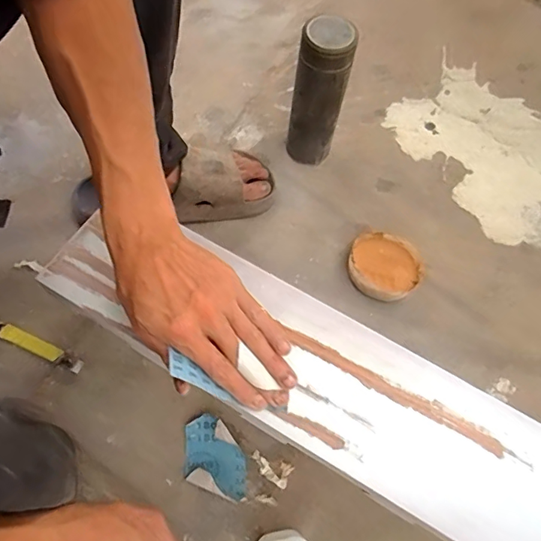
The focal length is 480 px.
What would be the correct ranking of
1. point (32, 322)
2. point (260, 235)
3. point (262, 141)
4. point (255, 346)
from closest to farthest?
point (255, 346), point (32, 322), point (260, 235), point (262, 141)

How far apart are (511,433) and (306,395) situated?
17.2 cm

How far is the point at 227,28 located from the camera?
88.9 centimetres

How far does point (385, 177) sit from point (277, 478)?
0.464 metres

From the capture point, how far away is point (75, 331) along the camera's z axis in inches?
23.67

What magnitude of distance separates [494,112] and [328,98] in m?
0.359

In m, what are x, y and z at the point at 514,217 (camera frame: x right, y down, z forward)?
(0.366, -0.079, 0.726)

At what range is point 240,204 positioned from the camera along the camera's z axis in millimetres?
679

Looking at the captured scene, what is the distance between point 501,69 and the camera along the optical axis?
0.871 meters

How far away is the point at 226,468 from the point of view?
1.801 feet

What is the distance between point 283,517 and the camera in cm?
53.4

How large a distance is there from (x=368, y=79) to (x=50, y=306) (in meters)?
0.633

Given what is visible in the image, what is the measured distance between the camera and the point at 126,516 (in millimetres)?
448

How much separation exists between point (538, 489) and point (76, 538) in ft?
1.247

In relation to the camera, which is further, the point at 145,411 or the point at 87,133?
the point at 145,411

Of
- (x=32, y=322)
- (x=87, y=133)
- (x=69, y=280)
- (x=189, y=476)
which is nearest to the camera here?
(x=87, y=133)

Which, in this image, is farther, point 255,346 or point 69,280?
point 69,280

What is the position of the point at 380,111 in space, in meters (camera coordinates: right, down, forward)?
(0.184, -0.268, 0.809)

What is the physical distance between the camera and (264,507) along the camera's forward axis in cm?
53.6

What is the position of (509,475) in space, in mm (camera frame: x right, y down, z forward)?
(190, 163, 385)

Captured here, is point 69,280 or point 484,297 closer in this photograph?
point 69,280

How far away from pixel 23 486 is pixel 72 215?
422 mm

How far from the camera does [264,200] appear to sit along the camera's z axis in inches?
27.31
